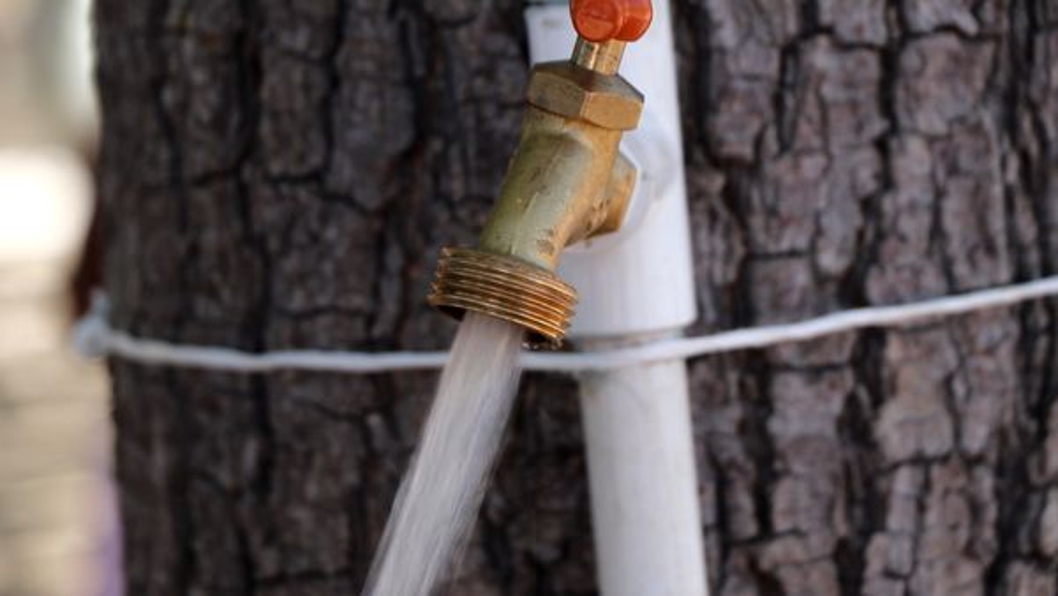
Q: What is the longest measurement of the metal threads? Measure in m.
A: 0.027 meters
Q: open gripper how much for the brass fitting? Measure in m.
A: 0.024 meters
